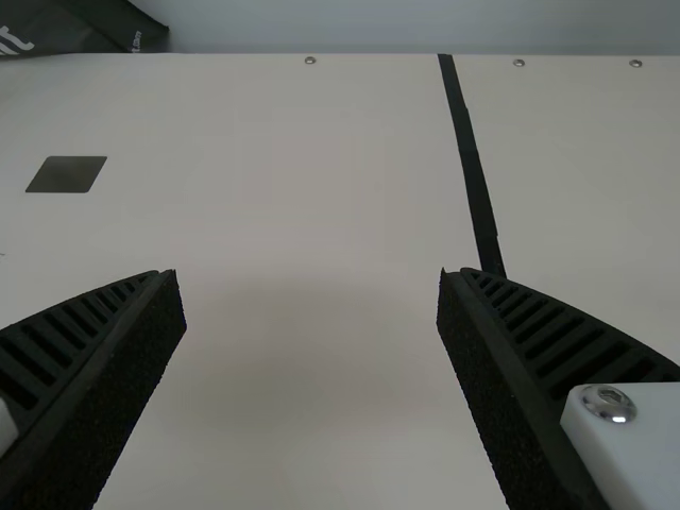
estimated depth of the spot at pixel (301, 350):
28 cm
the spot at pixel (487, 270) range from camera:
33 cm
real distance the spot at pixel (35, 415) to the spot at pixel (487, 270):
30 cm
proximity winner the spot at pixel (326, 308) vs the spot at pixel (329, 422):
the spot at pixel (329, 422)
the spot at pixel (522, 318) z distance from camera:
11 cm
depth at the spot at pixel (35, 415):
7 cm
